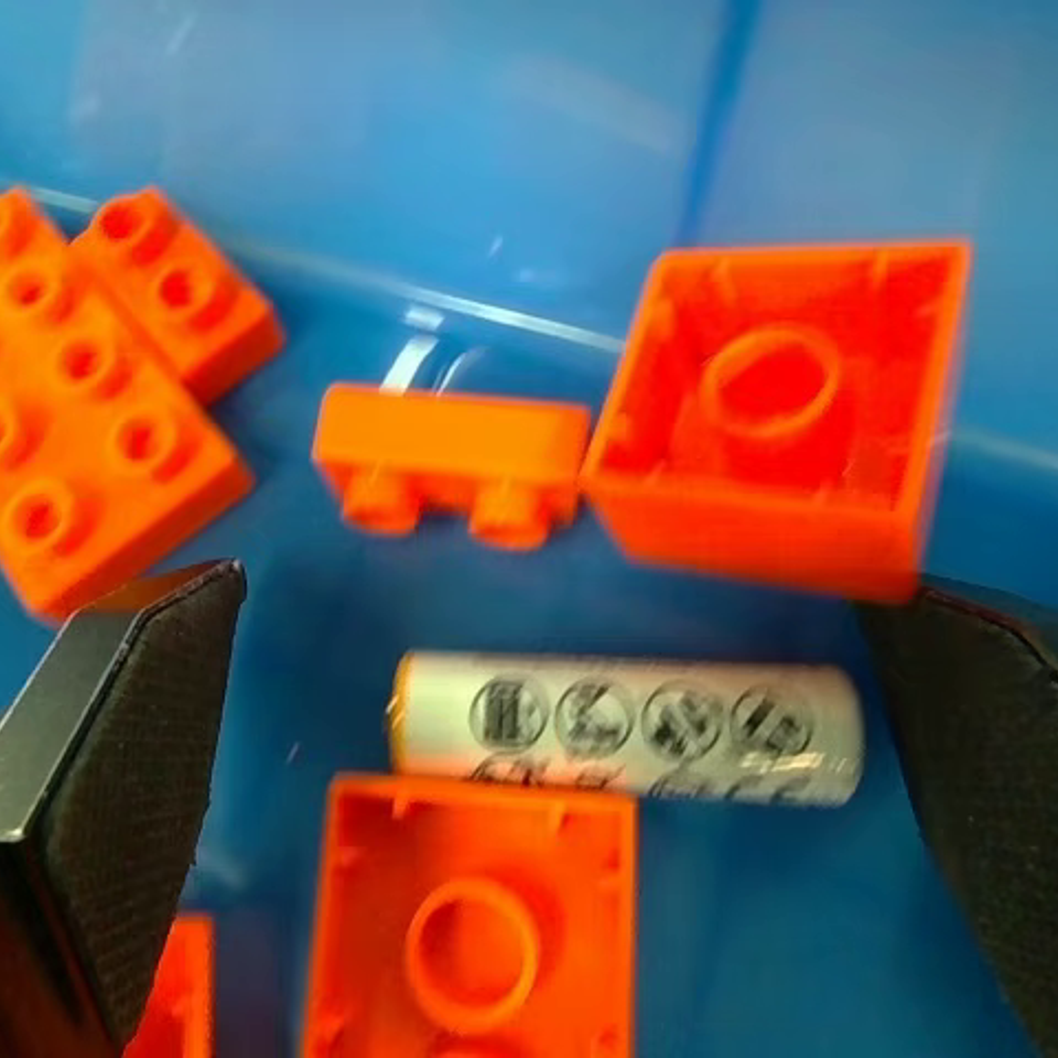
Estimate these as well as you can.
Making a two-panel strip of the long orange block at (474, 904) and the battery at (666, 728) arranged as they are in the photo, which panel goes on the right, the battery at (666, 728) or the long orange block at (474, 904)?
the battery

Looking from the camera, on which side of the long orange block at (474, 904) would you fail to find the battery at (666, 728), right or left?
left

